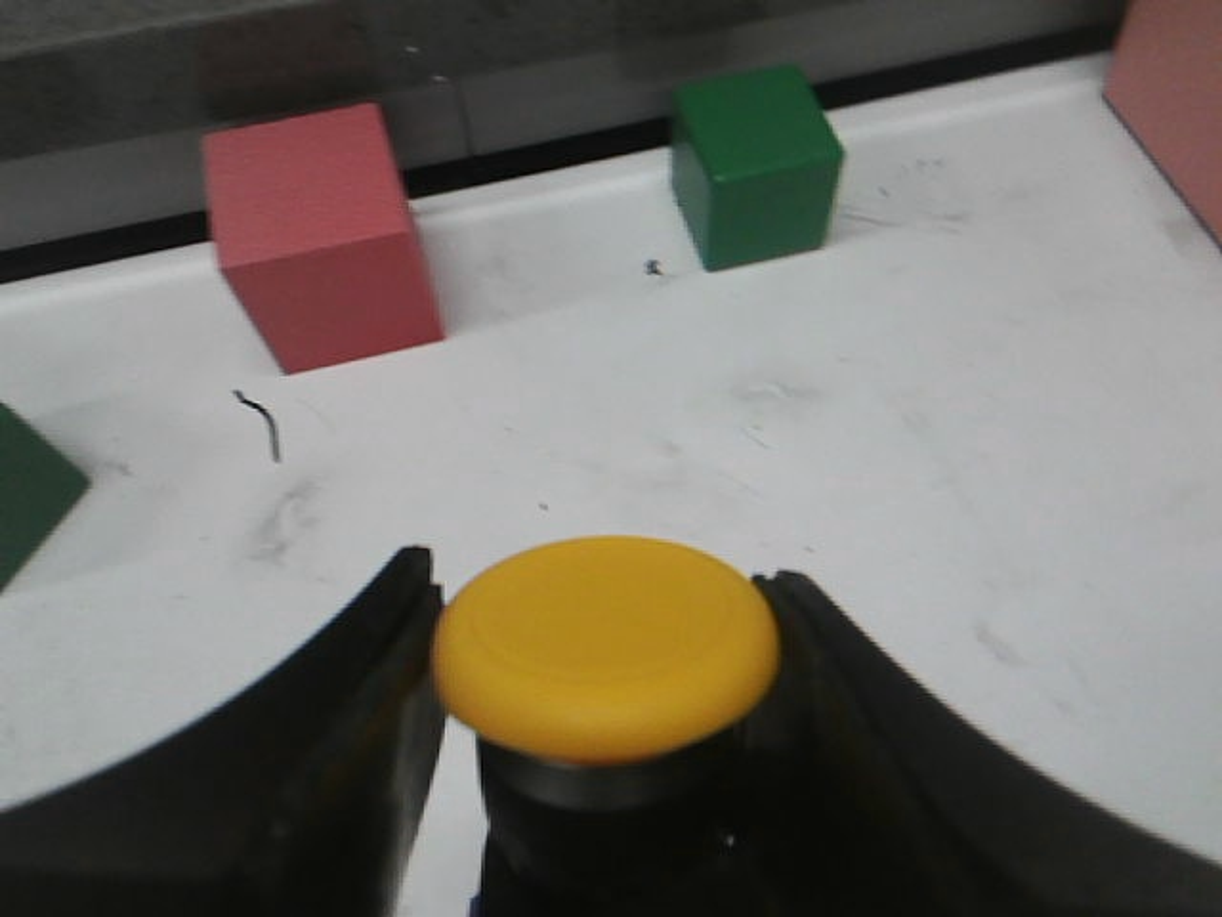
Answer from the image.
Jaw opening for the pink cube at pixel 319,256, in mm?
My estimate is 58 millimetres.
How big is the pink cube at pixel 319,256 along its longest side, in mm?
Approximately 83 millimetres.
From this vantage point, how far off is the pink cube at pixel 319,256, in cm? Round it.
Looks like 29 centimetres.
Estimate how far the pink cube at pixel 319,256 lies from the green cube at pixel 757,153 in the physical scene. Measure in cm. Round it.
Estimated: 15 centimetres.
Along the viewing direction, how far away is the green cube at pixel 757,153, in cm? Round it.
It's 32 centimetres away.
